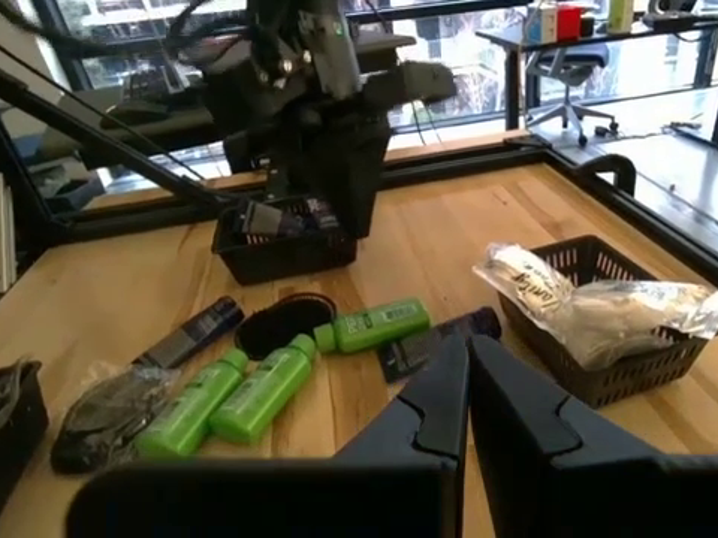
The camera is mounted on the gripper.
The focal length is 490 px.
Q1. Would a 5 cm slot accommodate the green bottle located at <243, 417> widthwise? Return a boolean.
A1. true

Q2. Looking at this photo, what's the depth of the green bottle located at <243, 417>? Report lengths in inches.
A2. 13.0 in from the camera.

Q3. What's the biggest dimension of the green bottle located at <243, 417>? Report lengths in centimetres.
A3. It comes to about 9.8 cm.

